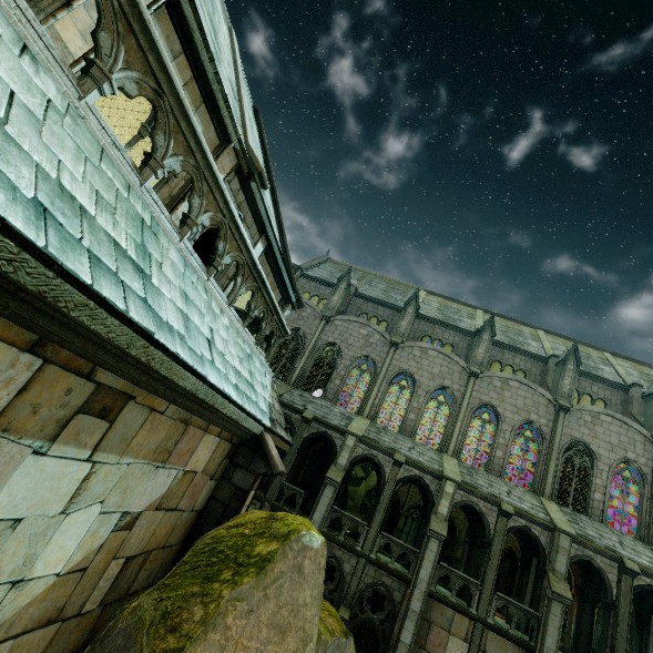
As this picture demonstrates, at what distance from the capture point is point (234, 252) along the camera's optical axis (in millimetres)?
6357

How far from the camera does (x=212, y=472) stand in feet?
21.8

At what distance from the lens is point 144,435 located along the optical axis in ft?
14.6

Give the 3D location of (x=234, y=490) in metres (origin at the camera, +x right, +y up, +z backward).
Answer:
(-1.76, -3.14, -6.91)

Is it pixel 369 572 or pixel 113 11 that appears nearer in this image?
pixel 113 11

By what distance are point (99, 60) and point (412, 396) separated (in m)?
24.8

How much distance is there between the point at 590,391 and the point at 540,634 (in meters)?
18.0

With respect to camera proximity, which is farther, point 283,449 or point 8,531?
point 283,449

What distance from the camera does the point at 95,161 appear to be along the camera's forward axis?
327 cm

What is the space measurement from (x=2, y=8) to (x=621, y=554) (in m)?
27.1

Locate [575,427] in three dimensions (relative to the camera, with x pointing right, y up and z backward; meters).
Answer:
(16.75, -6.75, -23.45)

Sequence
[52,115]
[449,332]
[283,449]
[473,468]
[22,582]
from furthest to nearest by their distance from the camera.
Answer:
1. [449,332]
2. [473,468]
3. [283,449]
4. [22,582]
5. [52,115]

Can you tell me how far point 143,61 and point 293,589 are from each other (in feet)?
21.0

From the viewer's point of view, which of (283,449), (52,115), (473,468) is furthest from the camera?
(473,468)

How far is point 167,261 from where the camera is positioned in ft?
14.5

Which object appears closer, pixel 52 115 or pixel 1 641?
pixel 52 115

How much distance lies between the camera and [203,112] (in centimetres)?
760

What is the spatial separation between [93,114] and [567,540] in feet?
80.0

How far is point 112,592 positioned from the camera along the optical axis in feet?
16.6

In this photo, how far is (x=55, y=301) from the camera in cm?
250

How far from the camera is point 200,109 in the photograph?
24.6 ft

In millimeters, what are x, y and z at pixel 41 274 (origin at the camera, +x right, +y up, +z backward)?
(-1843, 340, -2346)

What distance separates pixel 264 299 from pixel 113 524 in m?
4.90
